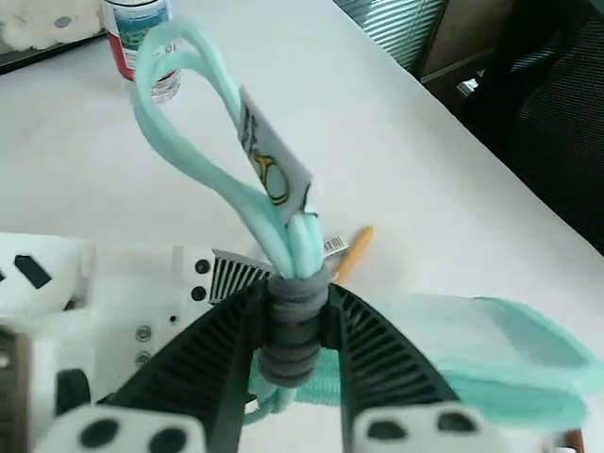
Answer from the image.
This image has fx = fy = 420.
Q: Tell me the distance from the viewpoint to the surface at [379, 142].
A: 507 millimeters
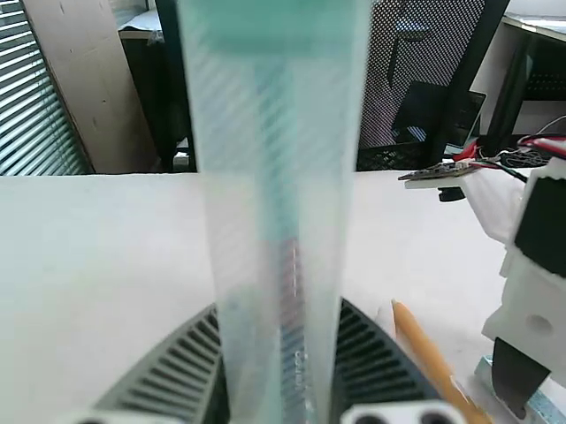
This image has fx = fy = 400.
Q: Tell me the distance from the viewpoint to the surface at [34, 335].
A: 267 millimeters
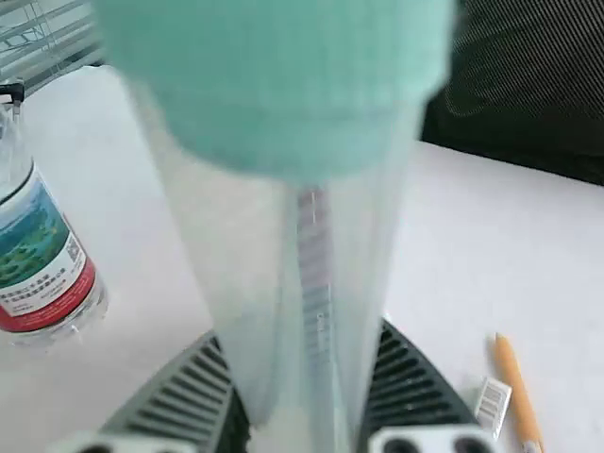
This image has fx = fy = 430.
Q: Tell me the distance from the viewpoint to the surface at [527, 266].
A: 334 millimeters
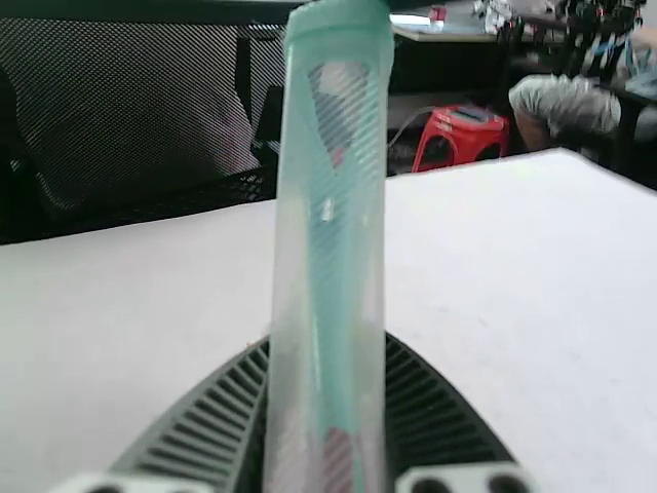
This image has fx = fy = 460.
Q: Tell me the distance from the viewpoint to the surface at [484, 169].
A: 677 millimeters
